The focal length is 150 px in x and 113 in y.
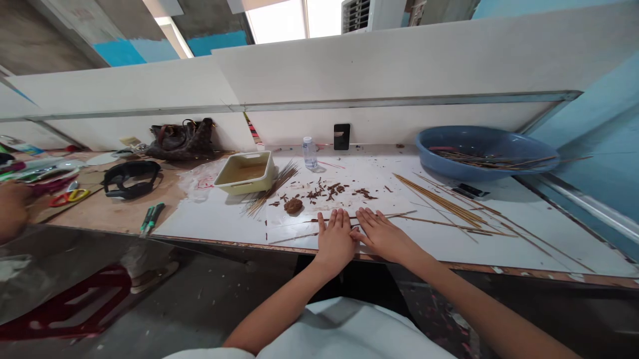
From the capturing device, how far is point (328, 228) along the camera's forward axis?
41.3 cm

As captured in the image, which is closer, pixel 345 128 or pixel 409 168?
pixel 409 168

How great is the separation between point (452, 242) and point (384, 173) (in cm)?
35.3

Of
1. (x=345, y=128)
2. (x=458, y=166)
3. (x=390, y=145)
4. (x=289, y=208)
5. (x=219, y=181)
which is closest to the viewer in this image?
(x=289, y=208)

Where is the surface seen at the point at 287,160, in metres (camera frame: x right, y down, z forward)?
(-0.148, -0.132, 0.793)

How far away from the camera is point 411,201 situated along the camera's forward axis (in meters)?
0.503

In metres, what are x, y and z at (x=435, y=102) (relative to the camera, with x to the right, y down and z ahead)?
(0.446, -0.382, 0.578)

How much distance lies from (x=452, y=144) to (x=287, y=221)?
827mm

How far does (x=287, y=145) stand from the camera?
2.970 ft

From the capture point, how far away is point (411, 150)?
77.7 cm

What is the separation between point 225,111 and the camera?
70.2 centimetres

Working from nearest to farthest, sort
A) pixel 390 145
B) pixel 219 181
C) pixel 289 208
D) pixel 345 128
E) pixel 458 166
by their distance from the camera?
pixel 289 208 → pixel 458 166 → pixel 219 181 → pixel 345 128 → pixel 390 145

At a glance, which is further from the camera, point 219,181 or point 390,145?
point 390,145

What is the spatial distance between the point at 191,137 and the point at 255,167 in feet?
1.399

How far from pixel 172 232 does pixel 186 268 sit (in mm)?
1197

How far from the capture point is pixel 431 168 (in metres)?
0.634

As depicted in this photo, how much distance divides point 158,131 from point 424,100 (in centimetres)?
130.6

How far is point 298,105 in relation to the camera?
0.641m

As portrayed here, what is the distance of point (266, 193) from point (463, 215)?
0.650 metres

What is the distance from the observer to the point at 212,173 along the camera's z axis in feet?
2.090

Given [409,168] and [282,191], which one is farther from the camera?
[409,168]

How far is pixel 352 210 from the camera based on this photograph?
0.488m

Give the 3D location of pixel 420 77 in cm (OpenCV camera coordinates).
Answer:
(37.5, -48.6, 55.4)
